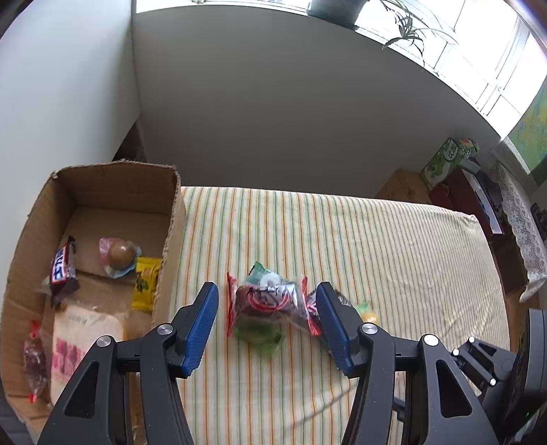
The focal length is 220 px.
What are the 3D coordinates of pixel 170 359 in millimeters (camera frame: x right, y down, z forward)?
(-36, 47, 59)

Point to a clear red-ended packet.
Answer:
[267,303]

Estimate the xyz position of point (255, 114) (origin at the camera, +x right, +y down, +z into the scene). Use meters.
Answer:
(-0.048, -0.309, 0.573)

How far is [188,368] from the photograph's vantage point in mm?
61

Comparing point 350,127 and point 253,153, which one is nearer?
point 350,127

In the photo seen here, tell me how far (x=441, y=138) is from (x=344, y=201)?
742mm

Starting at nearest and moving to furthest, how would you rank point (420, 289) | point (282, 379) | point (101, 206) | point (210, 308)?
point (210, 308) < point (282, 379) < point (101, 206) < point (420, 289)

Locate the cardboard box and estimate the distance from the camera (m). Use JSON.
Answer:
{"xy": [93, 185], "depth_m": 0.171}

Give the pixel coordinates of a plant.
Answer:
(335, 6)

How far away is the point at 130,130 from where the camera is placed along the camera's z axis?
0.517 metres

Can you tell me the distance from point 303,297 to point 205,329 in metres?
0.115

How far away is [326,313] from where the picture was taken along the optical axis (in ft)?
0.301

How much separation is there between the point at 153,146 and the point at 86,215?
0.531 m

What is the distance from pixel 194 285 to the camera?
7.01 inches

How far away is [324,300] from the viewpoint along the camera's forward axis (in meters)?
0.096

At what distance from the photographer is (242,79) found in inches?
18.63

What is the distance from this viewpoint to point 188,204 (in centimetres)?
21.9

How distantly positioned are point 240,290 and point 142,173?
13.3 cm

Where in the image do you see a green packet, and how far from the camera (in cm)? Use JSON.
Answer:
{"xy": [260, 337], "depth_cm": 16.4}

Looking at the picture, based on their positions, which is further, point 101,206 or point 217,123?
point 217,123

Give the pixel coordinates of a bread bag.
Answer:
[82, 335]

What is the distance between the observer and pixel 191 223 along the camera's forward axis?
0.687ft
